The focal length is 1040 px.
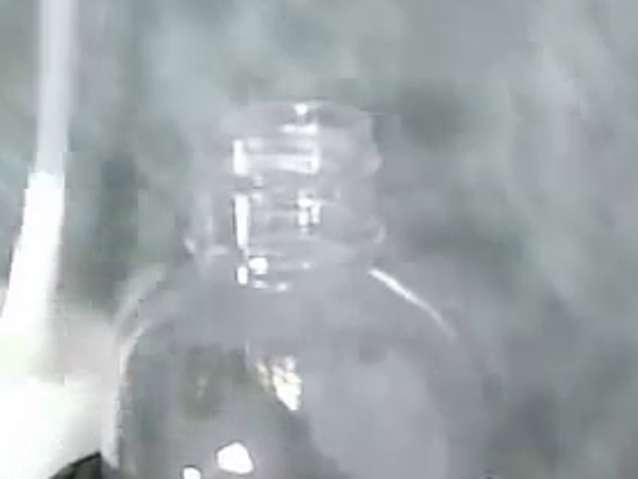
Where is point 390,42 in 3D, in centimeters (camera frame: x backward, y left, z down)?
(-11.8, -0.8, -2.2)

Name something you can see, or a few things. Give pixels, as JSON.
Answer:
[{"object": "clear bottle", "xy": [298, 383]}]

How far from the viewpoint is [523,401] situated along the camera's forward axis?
0.133m

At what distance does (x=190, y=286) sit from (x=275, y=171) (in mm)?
17

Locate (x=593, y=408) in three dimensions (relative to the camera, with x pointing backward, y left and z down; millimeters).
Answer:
(-133, -35, 22)

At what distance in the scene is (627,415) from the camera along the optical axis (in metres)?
0.134

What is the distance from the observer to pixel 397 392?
4.83 inches

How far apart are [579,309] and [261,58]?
0.161ft

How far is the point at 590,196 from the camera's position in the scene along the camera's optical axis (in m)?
0.124

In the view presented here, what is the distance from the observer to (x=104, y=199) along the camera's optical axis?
4.90 inches

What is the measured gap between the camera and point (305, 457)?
124 mm

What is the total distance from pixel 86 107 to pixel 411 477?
0.192 feet

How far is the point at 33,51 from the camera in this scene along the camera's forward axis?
0.389 ft

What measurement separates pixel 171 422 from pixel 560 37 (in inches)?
2.48

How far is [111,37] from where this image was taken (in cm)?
11.8
